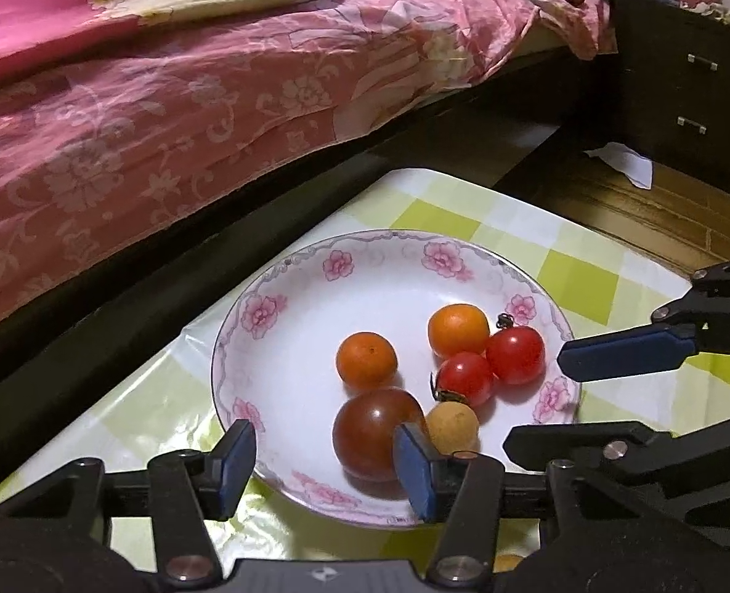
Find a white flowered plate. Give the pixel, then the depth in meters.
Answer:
(259,321), 0.248 meters

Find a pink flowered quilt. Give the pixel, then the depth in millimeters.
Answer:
[105,130], 203 millimeters

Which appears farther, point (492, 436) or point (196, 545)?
point (492, 436)

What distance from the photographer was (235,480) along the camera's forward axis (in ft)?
0.37

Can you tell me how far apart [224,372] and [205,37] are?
0.705 ft

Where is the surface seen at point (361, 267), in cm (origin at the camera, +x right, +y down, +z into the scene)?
(-0.2, -1.8, 28.4)

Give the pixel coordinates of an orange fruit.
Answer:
(508, 563)

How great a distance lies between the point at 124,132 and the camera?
0.21 metres

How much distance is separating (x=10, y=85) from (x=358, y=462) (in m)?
0.27

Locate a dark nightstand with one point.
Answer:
[702,81]

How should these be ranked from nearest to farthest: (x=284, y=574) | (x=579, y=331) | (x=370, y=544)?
(x=284, y=574) < (x=370, y=544) < (x=579, y=331)

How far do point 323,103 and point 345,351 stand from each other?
191 mm

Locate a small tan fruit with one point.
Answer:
[456, 427]

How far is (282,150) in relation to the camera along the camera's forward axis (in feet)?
0.97

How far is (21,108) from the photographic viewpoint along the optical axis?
0.586 feet

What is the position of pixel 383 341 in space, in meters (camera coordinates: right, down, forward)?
(0.009, 0.022, 0.230)

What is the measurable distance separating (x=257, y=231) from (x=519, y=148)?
527 millimetres

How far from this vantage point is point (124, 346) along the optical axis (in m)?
0.24

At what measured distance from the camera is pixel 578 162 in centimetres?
109.8

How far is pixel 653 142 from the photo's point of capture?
1.11m

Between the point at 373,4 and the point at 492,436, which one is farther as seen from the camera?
the point at 373,4

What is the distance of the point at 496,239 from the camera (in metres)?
0.33

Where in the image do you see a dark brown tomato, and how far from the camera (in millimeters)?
(373, 433), 176 millimeters
